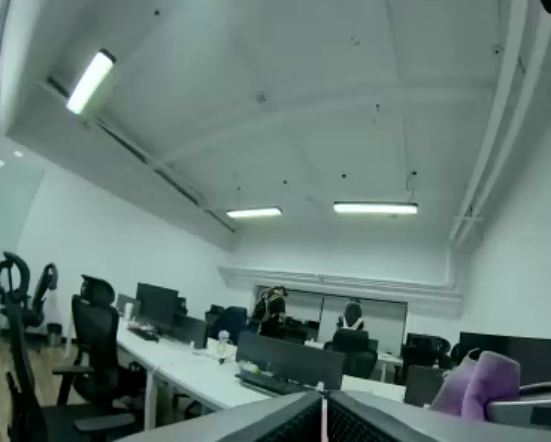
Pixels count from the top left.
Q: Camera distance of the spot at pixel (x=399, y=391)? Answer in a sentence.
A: Along the camera's viewing axis, the spot at pixel (x=399, y=391) is 1.08 m out.
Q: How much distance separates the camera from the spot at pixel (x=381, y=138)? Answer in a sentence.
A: The spot at pixel (x=381, y=138) has a depth from the camera of 2.65 m.
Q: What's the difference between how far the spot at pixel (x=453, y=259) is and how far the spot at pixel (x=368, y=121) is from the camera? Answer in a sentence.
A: The camera's distance to the spot at pixel (x=453, y=259) is greater than its distance to the spot at pixel (x=368, y=121) by 0.46 m.
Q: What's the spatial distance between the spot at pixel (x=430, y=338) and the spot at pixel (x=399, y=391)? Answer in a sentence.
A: The distance of the spot at pixel (x=430, y=338) from the spot at pixel (x=399, y=391) is about 1.92 m.
